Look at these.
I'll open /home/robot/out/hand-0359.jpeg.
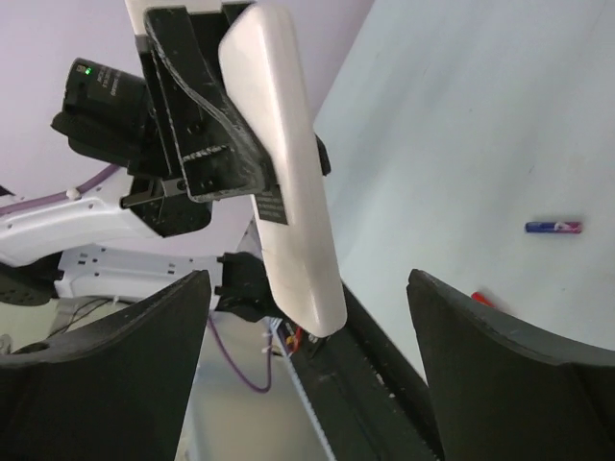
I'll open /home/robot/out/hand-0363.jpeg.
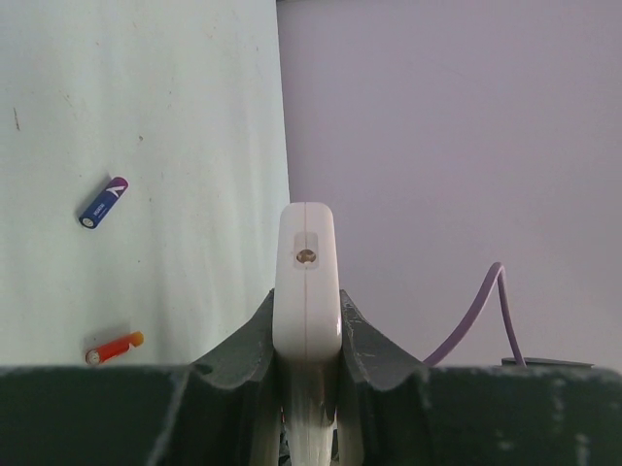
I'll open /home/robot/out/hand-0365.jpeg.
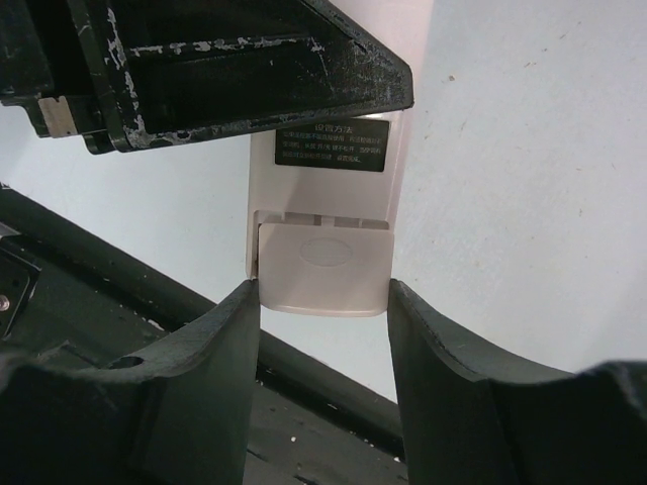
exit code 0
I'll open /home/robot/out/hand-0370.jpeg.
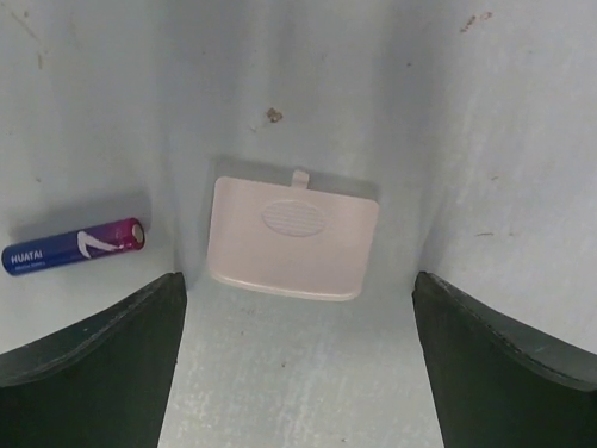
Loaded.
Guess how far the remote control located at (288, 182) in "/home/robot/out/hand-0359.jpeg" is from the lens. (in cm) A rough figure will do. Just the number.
14

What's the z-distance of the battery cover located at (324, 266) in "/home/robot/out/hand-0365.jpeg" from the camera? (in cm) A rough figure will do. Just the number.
14

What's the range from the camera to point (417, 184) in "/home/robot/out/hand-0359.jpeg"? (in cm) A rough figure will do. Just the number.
48

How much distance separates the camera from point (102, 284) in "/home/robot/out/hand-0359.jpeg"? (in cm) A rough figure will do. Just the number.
45

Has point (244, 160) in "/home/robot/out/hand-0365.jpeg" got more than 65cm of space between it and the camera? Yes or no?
No

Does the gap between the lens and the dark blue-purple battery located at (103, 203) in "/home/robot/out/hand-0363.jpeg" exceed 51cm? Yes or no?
No

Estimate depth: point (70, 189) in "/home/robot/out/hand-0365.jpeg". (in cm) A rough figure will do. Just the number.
33

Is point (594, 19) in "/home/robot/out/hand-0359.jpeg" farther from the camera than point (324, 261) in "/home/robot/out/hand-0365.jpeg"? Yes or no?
Yes

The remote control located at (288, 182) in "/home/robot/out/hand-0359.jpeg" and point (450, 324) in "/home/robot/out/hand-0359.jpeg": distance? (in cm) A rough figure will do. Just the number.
8

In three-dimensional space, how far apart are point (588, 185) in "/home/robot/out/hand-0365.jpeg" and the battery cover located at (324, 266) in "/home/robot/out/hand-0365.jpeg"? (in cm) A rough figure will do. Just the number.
27

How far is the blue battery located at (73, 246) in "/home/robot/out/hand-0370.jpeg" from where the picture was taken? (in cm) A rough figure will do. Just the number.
14

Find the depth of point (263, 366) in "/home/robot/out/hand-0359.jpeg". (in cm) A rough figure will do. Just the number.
66

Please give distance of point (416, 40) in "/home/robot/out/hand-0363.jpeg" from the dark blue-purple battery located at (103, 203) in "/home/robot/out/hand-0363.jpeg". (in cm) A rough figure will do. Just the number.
77

